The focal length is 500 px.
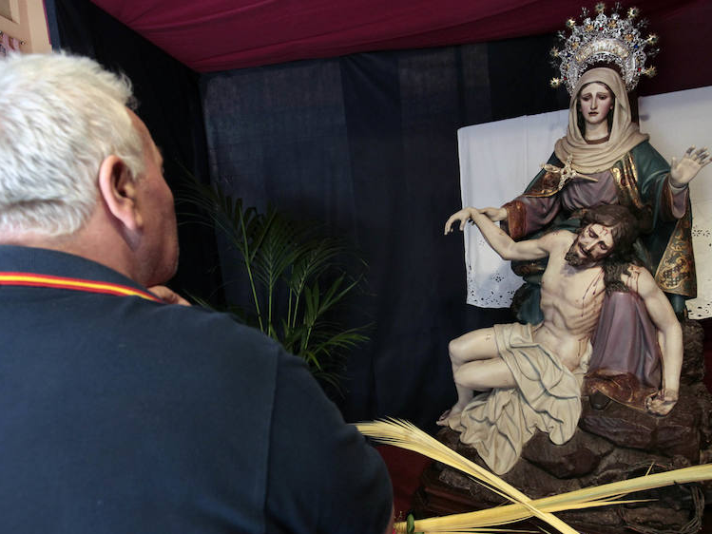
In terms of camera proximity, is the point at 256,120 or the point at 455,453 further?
the point at 256,120

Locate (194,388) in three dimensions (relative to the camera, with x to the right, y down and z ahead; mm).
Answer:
(-174, 130, 537)

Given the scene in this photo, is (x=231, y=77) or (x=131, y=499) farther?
(x=231, y=77)

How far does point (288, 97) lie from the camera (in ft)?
10.5

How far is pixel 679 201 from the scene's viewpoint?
1920mm

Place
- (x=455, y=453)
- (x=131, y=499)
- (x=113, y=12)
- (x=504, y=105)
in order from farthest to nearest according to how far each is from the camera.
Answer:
(x=504, y=105) > (x=113, y=12) > (x=455, y=453) > (x=131, y=499)

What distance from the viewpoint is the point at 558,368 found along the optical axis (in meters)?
2.04

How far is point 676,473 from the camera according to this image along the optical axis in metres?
1.72

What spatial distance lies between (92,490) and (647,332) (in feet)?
6.74

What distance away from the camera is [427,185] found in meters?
3.08

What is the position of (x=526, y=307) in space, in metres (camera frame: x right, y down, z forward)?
(0.81, 0.19, 2.34)

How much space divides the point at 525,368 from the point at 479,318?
100 cm

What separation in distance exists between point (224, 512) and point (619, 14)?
9.12 ft

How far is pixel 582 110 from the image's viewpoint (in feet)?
6.88

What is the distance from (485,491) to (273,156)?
2343 millimetres

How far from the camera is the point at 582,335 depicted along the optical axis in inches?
81.8

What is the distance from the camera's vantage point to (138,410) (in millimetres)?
525

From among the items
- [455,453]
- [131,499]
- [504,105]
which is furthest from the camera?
[504,105]

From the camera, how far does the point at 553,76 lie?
276 centimetres

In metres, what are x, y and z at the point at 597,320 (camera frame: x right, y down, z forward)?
(1.01, 0.22, 2.05)

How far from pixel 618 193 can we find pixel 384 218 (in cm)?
143

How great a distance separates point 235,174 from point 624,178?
236 cm

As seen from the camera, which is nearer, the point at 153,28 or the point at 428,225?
the point at 153,28
